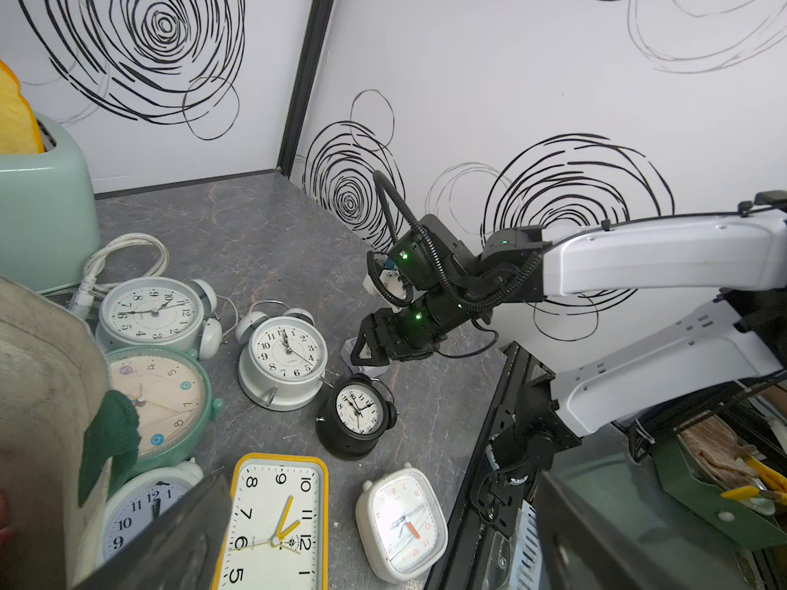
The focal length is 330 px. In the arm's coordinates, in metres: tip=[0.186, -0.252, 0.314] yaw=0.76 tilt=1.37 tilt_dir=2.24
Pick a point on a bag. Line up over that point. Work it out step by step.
Bag: pixel (4, 367)
Where the gripper would land: below the image
Gap right in the image ≈ -0.201 m
Gap up in the image ≈ 0.100 m
Image right, in the arm's axes = (cos(yaw), sin(yaw)) = (cos(0.76), sin(0.76)) = (0.725, 0.689)
Image up, in the arm's axes = (-sin(yaw), cos(yaw)) = (-0.689, 0.725)
Move = gap right × image right + gap up × image up = -0.201 × (0.725, 0.689) + 0.100 × (-0.689, 0.725) = (-0.215, -0.066) m
Target = tip + move = (0.186, -0.252) + (-0.215, -0.066) = (-0.029, -0.318) m
Length of the move = √((-0.215)² + (-0.066)²) = 0.225 m
Lined up to begin with (within 0.02 m)? 0.225 ≥ 0.02, so no
